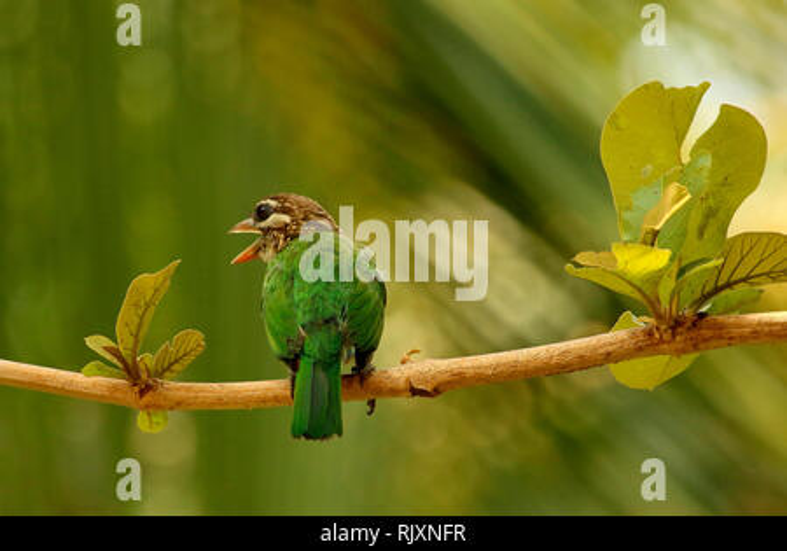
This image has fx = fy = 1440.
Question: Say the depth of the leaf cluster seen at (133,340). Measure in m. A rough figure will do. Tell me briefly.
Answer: Along the camera's viewing axis, the leaf cluster seen at (133,340) is 0.93 m out.

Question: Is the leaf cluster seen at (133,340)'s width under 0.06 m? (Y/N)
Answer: N

